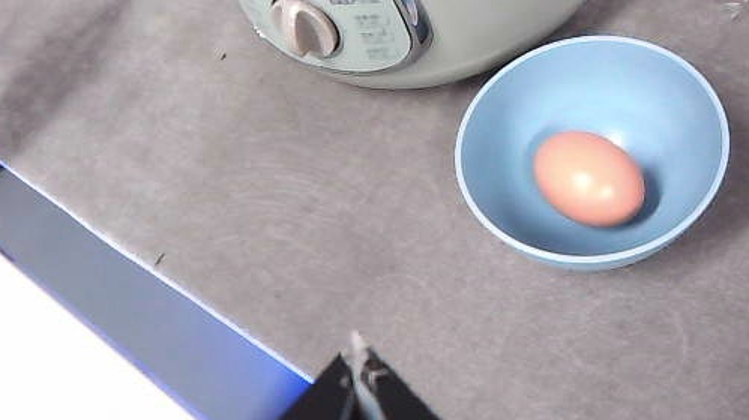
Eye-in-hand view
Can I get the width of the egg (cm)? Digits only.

5.7

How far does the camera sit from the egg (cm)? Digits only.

33.3

